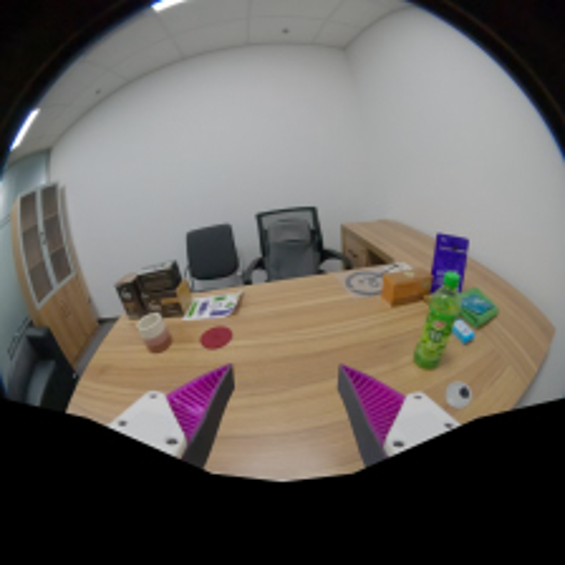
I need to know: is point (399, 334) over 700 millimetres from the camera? no
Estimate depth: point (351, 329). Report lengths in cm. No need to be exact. 51 centimetres
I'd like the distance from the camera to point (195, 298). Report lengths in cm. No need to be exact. 75 centimetres
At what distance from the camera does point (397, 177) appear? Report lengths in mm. 1275 millimetres
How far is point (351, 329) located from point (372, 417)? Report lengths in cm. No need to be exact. 45 centimetres
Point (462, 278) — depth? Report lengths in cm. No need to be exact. 51 centimetres
